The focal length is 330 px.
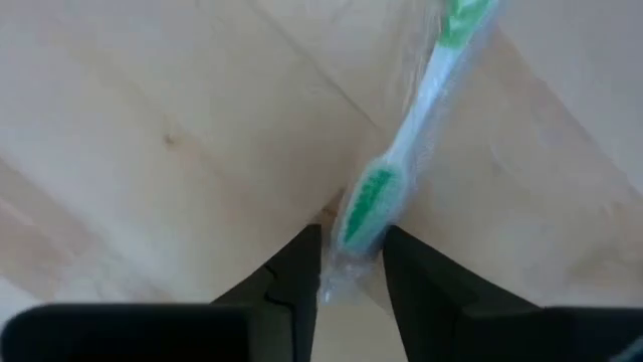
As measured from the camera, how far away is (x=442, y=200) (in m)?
0.105

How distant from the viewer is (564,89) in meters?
0.095

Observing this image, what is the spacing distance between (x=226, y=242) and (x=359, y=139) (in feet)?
0.186

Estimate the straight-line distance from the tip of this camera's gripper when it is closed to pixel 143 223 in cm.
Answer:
7.2

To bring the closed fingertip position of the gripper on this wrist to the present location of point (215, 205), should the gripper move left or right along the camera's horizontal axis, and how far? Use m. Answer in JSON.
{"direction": "left", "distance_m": 0.046}

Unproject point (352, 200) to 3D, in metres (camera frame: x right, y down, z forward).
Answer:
(0.010, 0.006, 0.101)

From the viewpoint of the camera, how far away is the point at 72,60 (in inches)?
3.86

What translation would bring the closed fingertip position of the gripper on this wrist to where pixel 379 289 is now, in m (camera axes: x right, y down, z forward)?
(0.010, 0.019, 0.005)

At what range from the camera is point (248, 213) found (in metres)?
0.109

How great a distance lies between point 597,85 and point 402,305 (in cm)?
8.5

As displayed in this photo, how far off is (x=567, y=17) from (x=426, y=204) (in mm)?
65

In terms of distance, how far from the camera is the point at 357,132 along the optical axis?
3.95 inches

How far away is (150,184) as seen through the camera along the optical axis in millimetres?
107

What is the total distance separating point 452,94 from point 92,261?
0.439ft

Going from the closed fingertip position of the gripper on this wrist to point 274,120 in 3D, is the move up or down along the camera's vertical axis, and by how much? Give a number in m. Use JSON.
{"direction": "up", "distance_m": 0.037}

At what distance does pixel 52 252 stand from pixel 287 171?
0.298 feet

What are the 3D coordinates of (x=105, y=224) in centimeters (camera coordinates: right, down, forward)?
(-7.4, 1.5, 11.2)

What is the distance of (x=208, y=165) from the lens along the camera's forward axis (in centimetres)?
10.5

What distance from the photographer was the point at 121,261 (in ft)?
0.379

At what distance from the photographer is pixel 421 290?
7.4cm

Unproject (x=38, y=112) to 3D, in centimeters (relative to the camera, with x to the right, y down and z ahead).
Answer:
(-9.0, -2.2, 10.3)

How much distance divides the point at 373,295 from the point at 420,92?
0.070m
